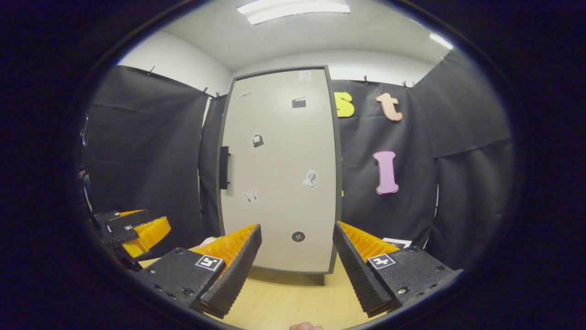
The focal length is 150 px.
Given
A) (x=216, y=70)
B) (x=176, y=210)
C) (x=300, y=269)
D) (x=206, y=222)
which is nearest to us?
(x=300, y=269)

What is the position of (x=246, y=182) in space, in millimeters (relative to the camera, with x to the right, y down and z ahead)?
(-148, 51, 442)

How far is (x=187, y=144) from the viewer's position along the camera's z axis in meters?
0.964

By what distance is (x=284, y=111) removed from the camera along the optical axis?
43.5 centimetres

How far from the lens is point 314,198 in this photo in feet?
1.310

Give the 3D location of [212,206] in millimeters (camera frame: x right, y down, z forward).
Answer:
(-685, 362, 1052)

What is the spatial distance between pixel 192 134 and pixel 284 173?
109.2cm

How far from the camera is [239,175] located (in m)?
0.450

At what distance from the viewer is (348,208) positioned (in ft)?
3.110

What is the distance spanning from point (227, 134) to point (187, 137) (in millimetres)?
837

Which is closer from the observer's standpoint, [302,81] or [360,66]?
[302,81]

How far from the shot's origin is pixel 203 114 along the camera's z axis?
1133 millimetres

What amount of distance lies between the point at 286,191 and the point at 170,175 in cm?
96.0

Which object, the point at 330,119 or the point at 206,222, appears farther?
the point at 206,222

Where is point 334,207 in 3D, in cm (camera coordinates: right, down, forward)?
(11.5, 12.4, 38.6)

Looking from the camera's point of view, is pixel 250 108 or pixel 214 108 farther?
pixel 214 108

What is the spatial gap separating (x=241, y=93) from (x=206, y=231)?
130.8 cm

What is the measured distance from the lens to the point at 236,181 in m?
0.451

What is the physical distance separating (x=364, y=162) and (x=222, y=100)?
1.389 metres

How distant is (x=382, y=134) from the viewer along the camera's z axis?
875 millimetres

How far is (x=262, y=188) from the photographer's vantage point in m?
0.431

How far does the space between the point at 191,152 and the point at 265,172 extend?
3.206 feet

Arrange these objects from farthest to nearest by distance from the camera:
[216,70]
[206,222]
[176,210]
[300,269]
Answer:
[216,70] → [206,222] → [176,210] → [300,269]
